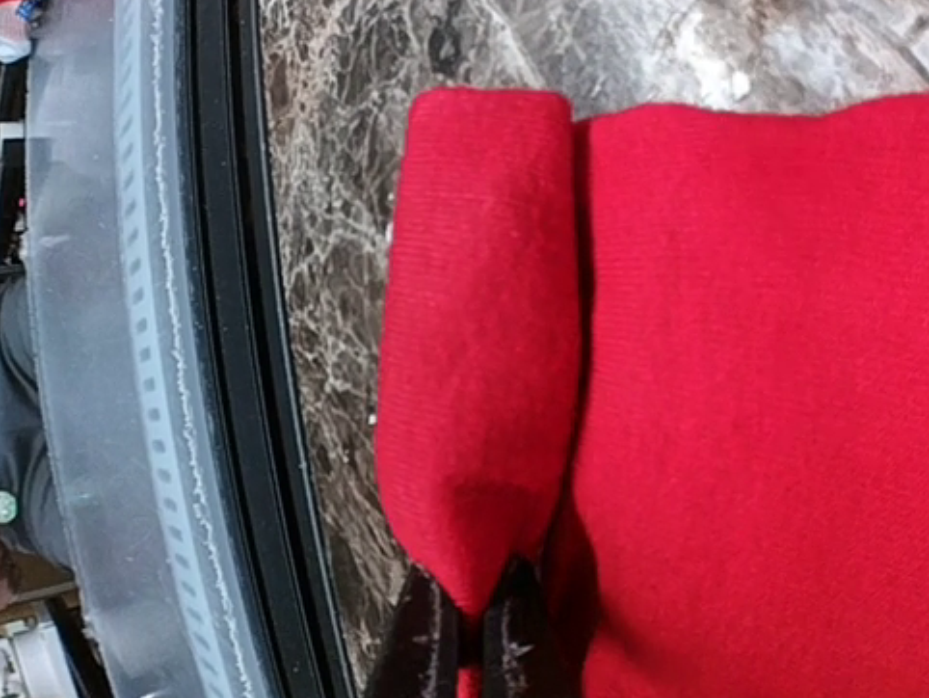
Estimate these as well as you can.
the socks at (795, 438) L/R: right
